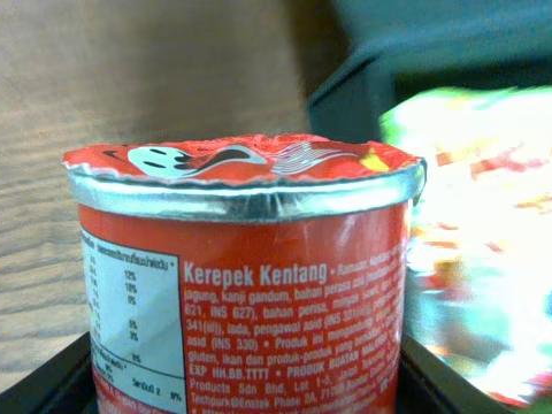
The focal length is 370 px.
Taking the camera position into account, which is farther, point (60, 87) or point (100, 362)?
point (60, 87)

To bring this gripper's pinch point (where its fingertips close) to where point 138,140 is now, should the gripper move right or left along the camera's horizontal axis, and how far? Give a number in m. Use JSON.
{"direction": "left", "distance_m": 0.061}

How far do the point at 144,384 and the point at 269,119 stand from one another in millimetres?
156

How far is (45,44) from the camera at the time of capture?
0.18m

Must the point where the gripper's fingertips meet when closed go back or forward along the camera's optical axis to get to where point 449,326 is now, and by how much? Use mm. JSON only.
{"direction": "forward", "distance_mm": 76}

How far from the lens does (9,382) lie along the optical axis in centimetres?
18.8

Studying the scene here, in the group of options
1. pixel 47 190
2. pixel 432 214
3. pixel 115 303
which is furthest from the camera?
pixel 47 190

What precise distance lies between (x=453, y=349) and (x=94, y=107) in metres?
0.20

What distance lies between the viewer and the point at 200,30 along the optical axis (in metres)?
0.19

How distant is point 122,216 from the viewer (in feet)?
0.18

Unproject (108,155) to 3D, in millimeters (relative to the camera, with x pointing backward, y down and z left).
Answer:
(-68, -10, 32)

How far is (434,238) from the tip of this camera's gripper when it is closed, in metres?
0.10

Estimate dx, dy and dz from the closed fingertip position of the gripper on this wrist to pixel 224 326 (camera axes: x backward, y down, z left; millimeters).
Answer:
(40, -16, -2)

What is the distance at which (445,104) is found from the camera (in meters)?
0.14

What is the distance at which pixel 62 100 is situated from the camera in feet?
0.59

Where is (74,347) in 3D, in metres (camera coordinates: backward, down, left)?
(-0.073, 0.029, 0.041)

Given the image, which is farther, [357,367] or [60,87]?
[60,87]

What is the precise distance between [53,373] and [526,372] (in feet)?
0.64

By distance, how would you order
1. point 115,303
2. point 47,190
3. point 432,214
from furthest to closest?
point 47,190 > point 432,214 > point 115,303

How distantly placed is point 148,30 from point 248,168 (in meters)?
0.16

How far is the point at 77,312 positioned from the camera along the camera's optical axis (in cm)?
19.0

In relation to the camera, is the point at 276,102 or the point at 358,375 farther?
the point at 276,102

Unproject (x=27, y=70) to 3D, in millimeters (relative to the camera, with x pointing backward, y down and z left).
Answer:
(-176, -68, 125)

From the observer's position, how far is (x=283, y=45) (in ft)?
0.63

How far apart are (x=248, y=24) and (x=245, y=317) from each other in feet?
0.57

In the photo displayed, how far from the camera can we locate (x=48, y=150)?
0.18 metres
